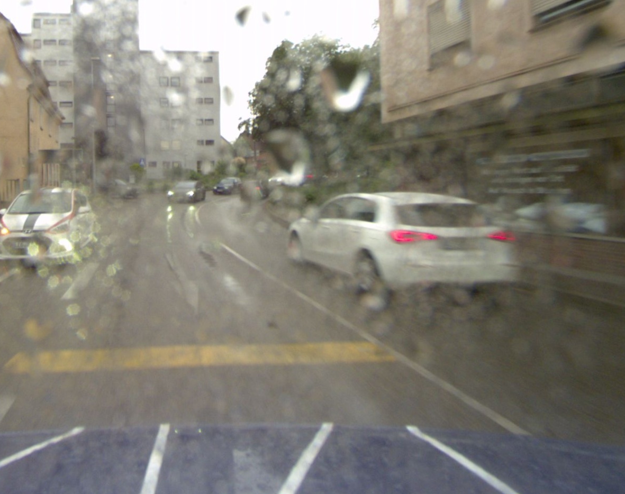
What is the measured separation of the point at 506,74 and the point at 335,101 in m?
24.9

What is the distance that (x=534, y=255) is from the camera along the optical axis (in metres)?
5.89

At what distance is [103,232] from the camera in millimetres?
14643

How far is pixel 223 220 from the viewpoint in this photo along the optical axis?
20150mm

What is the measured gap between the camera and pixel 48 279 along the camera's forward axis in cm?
780

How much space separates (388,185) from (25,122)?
16.4 metres

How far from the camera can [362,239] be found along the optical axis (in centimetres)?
700

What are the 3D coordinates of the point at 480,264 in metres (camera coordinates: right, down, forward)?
(1.58, 0.14, 5.77)

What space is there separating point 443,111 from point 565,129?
112 inches

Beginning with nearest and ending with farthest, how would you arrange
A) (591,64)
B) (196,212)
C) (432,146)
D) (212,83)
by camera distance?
(591,64) → (432,146) → (196,212) → (212,83)

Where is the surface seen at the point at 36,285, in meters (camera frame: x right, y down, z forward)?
(-4.57, 0.72, 7.23)

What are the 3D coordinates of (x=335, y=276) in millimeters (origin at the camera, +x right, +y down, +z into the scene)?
(216, 431, 7941)

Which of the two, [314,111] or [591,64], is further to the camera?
[314,111]

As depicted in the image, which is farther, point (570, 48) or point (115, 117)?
point (115, 117)

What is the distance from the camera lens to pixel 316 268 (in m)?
8.39

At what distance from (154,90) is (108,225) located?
45104 millimetres

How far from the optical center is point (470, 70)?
10.8 m

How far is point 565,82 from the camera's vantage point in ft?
28.8

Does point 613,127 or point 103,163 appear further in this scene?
point 103,163

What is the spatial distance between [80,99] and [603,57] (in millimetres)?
57465

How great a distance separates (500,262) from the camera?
229 inches

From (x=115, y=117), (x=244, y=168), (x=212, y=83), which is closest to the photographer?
(x=115, y=117)

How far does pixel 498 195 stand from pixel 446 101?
221 centimetres
